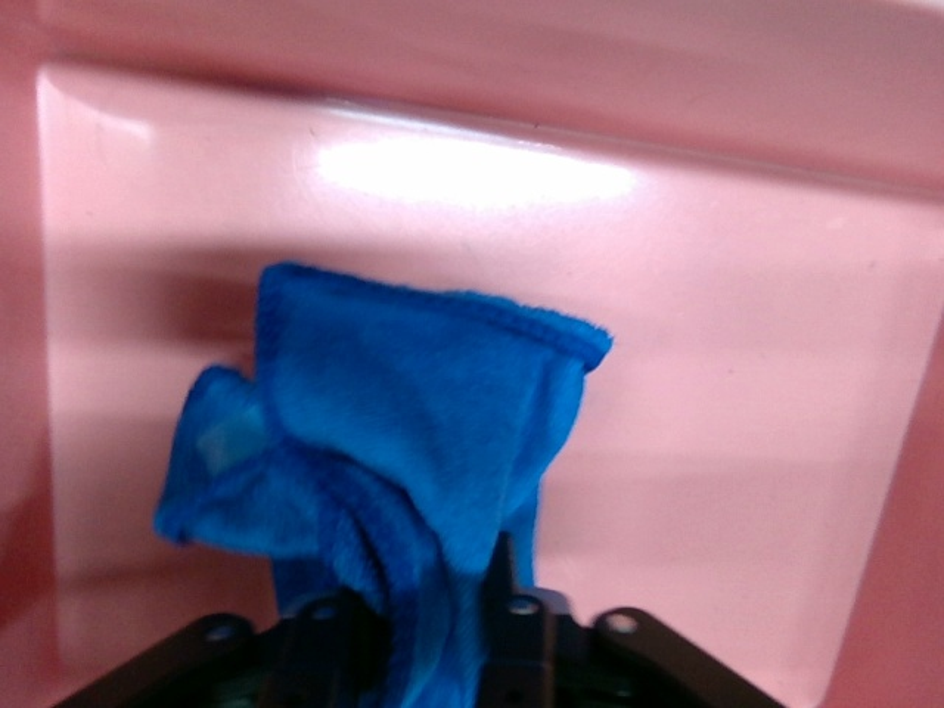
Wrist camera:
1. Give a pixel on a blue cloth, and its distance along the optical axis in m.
column 400, row 444, 0.131 metres
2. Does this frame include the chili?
No
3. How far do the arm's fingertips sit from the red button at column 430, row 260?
Red button not visible
